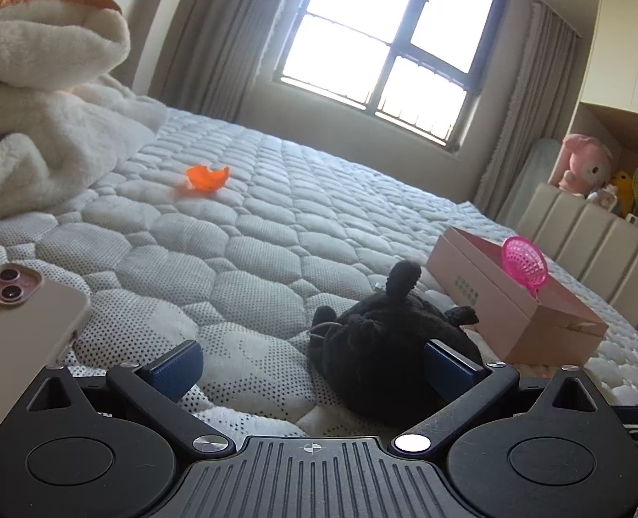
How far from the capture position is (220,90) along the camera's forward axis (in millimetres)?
1765

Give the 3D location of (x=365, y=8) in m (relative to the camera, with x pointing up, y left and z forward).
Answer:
(1.679, -0.320, 1.831)

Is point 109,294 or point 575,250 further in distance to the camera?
point 575,250

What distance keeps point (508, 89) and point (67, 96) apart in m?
2.641

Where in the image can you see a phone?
(3, 348)

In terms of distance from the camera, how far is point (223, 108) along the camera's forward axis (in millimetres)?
1812

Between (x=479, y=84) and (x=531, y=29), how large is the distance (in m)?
0.695

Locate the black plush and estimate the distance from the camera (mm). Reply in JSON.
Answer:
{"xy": [384, 344], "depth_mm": 150}

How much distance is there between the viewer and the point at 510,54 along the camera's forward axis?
6.255 feet

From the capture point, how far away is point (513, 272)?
0.387 meters

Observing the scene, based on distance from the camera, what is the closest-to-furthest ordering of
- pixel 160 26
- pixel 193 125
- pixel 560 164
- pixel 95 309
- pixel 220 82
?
pixel 95 309 < pixel 193 125 < pixel 160 26 < pixel 560 164 < pixel 220 82

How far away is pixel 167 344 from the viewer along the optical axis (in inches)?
6.47

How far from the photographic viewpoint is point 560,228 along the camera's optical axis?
1.299m

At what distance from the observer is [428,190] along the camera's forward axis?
91.00 inches

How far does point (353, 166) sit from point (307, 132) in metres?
0.954

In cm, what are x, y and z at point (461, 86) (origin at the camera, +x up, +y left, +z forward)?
(124.6, -103.6, 211.0)

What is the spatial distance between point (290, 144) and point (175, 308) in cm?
108.3

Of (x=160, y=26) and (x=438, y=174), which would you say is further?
(x=438, y=174)

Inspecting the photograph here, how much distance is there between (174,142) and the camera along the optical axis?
61.6cm
